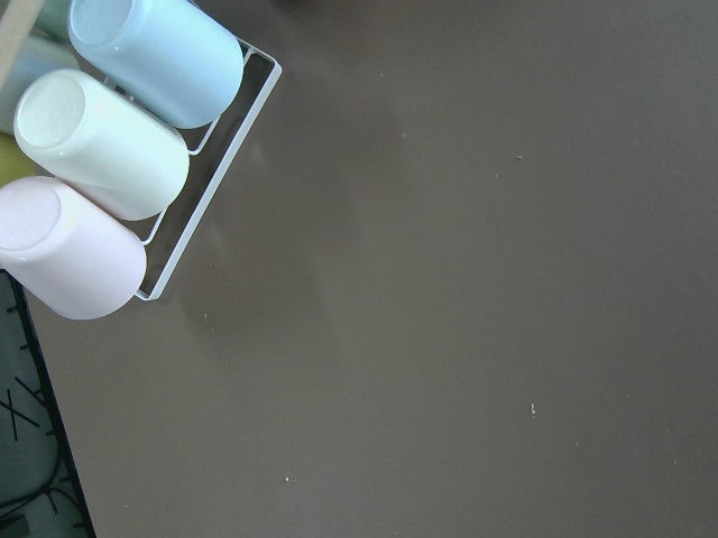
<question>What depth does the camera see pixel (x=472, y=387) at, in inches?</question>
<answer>I'd say 16 inches.</answer>
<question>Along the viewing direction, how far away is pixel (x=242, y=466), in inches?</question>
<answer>17 inches.</answer>
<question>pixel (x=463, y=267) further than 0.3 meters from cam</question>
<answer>Yes</answer>
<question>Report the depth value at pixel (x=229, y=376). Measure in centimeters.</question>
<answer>Close to 44 centimeters.</answer>
